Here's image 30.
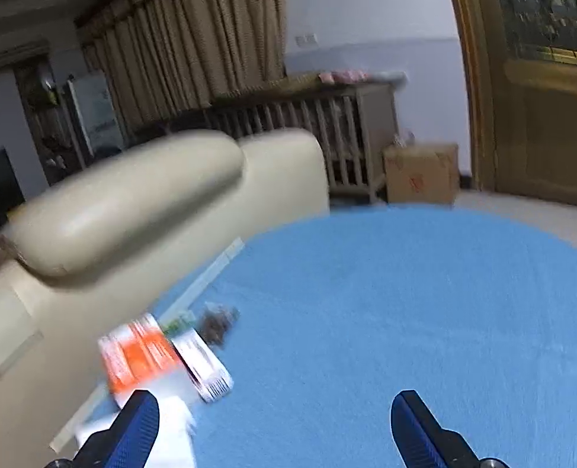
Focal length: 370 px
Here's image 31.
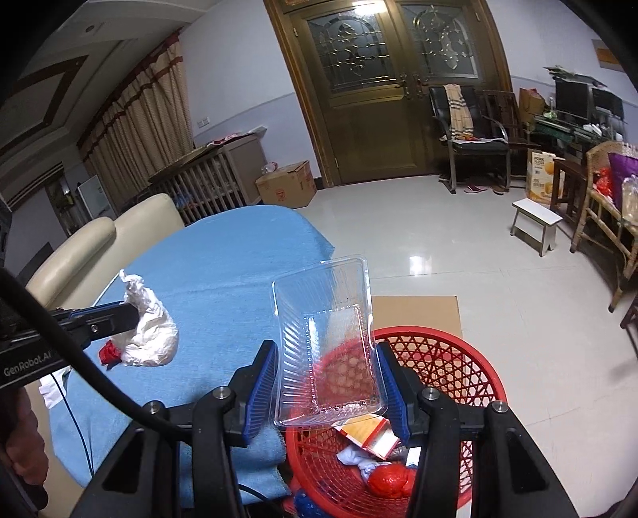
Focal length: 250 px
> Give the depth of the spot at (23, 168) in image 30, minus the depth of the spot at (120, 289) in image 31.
2.81m
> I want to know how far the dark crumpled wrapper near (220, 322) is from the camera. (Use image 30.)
approximately 0.53m
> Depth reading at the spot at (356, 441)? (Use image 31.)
approximately 0.25m
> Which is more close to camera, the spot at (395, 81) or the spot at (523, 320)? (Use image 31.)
the spot at (523, 320)
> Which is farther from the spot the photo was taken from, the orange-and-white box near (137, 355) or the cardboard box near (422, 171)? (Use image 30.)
the cardboard box
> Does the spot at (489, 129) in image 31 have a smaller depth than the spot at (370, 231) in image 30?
no
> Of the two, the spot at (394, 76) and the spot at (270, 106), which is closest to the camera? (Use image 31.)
the spot at (394, 76)
